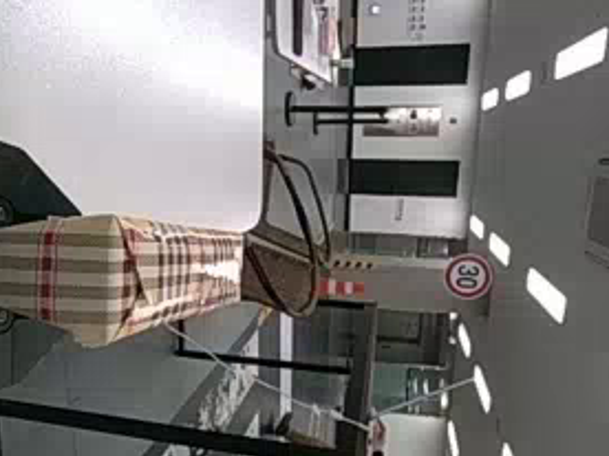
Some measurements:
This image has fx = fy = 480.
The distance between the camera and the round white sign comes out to 16 ft.
